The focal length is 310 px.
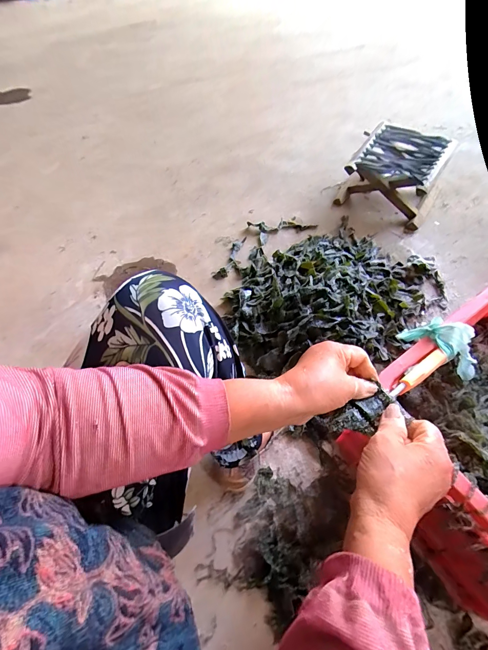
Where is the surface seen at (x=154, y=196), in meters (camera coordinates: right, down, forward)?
(-0.311, -0.447, 1.066)

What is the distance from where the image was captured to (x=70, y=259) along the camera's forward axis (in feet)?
2.998

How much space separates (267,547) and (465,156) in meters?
1.337

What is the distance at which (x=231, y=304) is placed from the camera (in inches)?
30.34

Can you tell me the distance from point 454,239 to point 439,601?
0.827 m

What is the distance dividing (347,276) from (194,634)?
2.092 feet

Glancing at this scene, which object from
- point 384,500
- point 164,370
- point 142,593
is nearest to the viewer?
point 142,593

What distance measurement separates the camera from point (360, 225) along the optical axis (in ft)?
2.981

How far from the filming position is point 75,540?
0.181 meters

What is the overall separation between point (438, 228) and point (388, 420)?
82.8cm

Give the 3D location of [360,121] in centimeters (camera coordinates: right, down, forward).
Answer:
(45.8, -80.5, 120.9)

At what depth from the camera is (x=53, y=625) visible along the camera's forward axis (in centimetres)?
14.1

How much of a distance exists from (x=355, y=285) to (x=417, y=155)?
0.494 meters

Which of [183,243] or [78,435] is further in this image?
[183,243]

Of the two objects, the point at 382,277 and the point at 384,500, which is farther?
the point at 382,277

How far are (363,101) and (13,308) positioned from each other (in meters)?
1.500

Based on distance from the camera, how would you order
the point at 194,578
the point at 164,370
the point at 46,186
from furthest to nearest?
the point at 46,186, the point at 194,578, the point at 164,370

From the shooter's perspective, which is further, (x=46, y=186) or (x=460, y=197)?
(x=46, y=186)

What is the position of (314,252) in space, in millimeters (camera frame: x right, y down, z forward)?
(186, -191, 802)

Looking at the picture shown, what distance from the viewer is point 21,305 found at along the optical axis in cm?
85.4

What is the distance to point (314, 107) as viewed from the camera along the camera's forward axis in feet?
4.136

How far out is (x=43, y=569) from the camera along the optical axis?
0.524 feet

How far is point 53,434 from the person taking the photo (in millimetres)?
210
